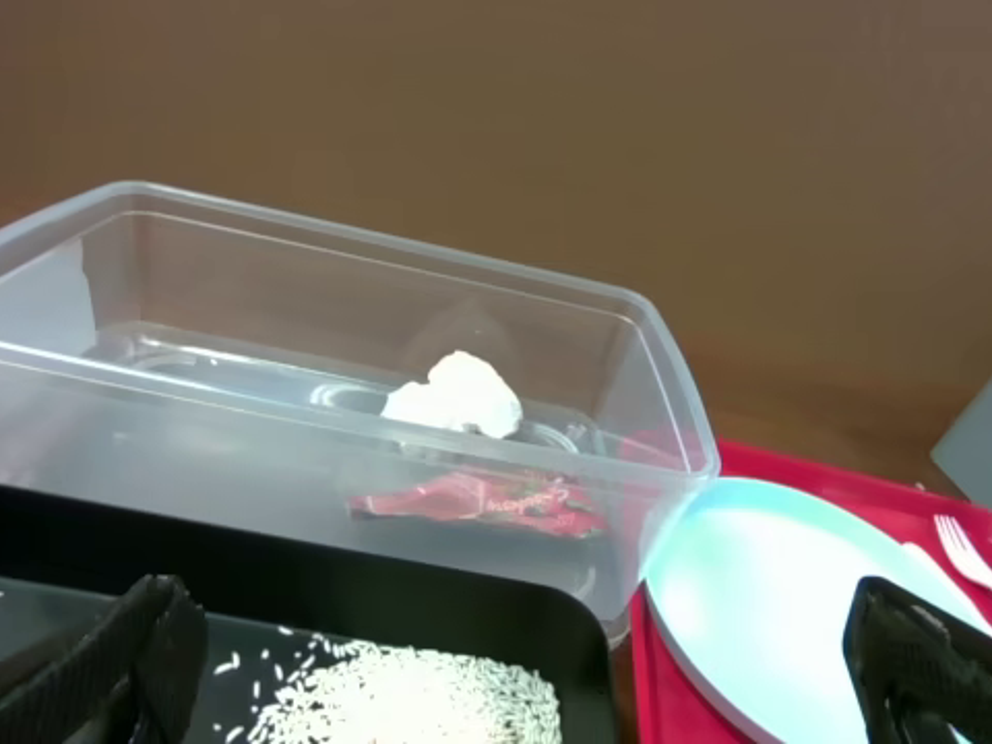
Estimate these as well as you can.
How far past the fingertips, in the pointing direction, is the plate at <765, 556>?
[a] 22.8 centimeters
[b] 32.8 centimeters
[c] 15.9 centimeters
[a]
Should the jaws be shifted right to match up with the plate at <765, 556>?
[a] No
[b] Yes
[b]
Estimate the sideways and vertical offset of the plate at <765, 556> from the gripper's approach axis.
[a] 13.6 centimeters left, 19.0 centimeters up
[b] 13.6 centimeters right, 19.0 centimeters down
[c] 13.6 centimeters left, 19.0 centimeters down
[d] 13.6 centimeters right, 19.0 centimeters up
[b]
